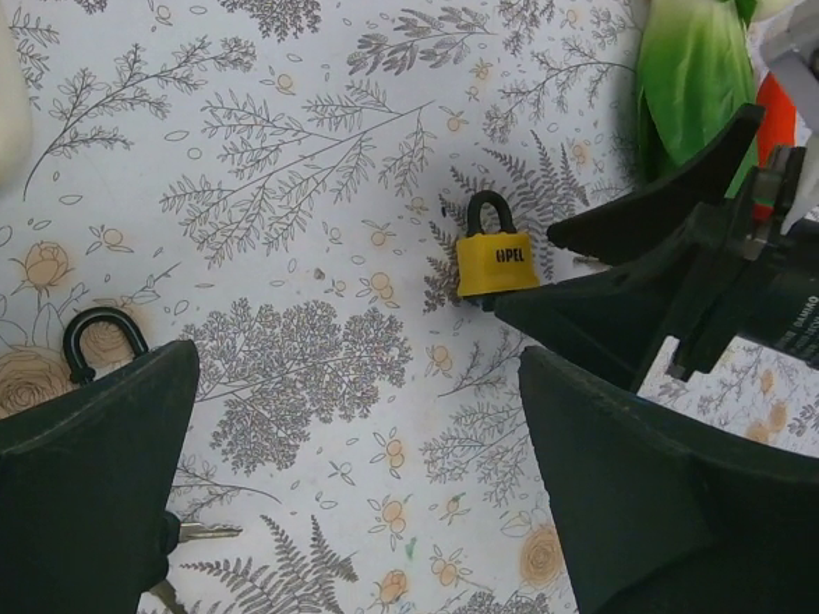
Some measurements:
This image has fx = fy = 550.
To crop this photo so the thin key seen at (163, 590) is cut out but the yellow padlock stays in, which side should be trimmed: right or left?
Left.
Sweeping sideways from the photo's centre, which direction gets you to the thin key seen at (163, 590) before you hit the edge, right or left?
Left.
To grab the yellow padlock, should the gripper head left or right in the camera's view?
Right.
